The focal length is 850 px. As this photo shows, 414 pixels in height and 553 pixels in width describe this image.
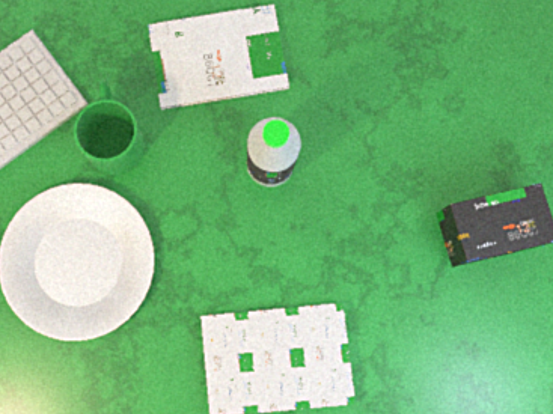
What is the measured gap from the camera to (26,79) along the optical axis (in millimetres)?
1100

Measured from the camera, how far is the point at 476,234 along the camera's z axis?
1033 millimetres

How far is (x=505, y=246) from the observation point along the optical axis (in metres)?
1.032

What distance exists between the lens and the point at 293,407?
1.053 metres
